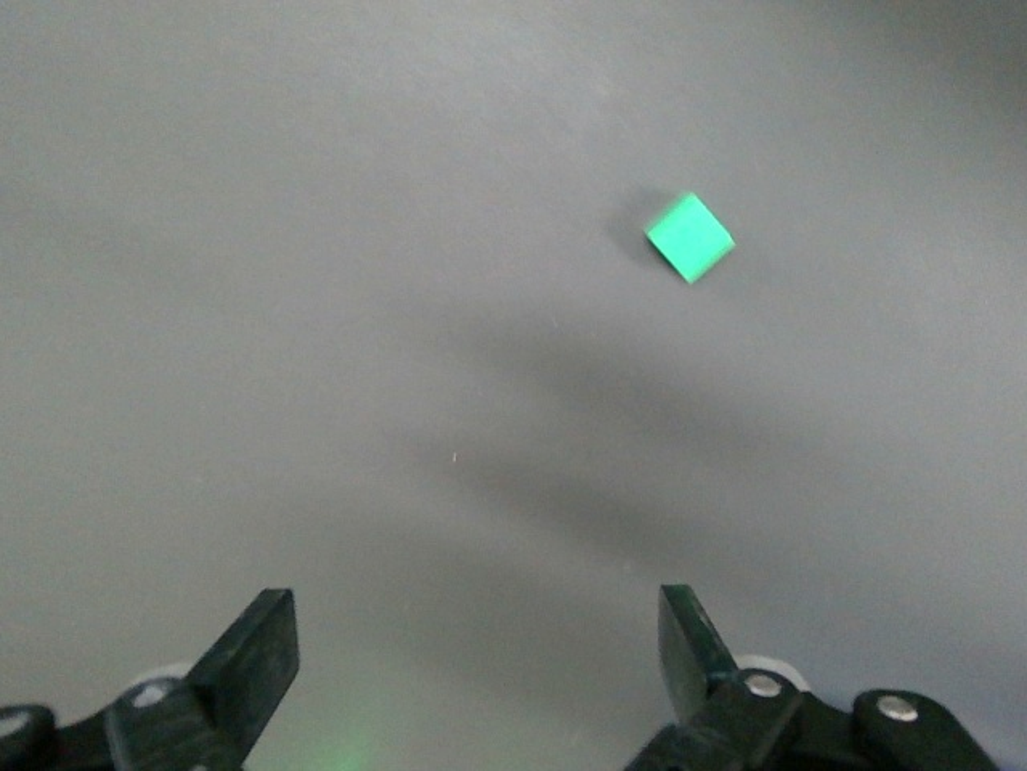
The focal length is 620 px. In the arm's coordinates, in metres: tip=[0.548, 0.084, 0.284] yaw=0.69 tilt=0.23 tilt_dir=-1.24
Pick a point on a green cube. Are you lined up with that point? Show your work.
Green cube: at (690, 236)
Where the gripper would land: (537, 356)
Error right in the picture ≈ 0.099 m
Error up in the picture ≈ 0.081 m
Picture right, in the arm's axes = (cos(yaw), sin(yaw)) = (cos(0.69), sin(0.69)) = (0.771, 0.637)
Picture up, in the arm's axes = (-sin(yaw), cos(yaw)) = (-0.637, 0.771)
Move = error right * picture right + error up * picture up = 0.099 * (0.771, 0.637) + 0.081 * (-0.637, 0.771) = (0.025, 0.126) m
Goal = tip + move = (0.548, 0.084) + (0.025, 0.126) = (0.573, 0.210) m
Length of the move = sqrt(0.025^2 + 0.126^2) = 0.128 m
Lined up (within 0.02 m)? 0.128 >= 0.02, so no
